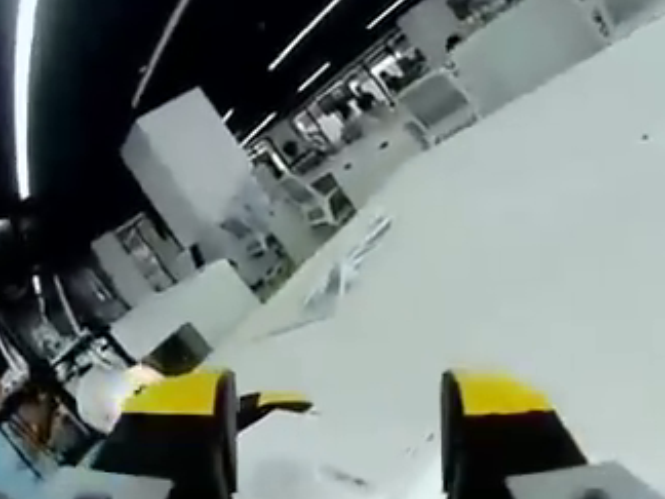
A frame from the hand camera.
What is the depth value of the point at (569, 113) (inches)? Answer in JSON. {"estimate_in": 23.4}
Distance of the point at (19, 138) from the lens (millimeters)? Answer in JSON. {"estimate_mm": 2896}
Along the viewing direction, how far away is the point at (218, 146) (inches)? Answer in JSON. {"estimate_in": 164.3}
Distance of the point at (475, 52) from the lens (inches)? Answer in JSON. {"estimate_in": 46.1}
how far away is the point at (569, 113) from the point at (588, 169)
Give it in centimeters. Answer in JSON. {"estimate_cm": 25.5}
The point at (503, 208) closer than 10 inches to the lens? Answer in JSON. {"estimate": false}
